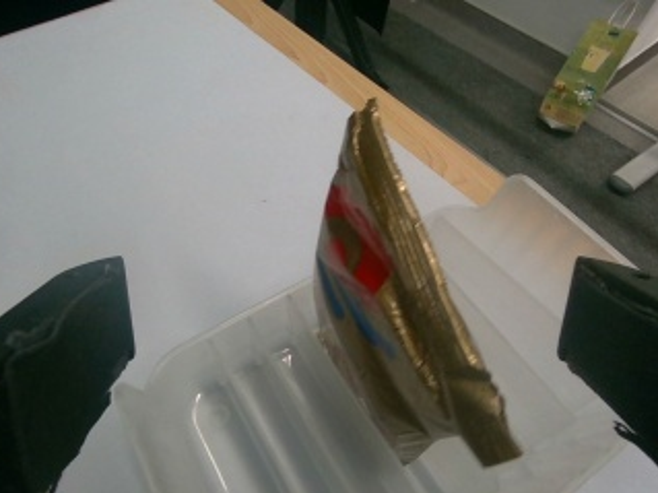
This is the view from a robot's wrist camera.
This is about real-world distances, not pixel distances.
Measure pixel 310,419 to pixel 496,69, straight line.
61.3 inches
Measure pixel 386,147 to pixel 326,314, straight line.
3.3 inches
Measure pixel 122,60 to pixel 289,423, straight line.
15.2 inches
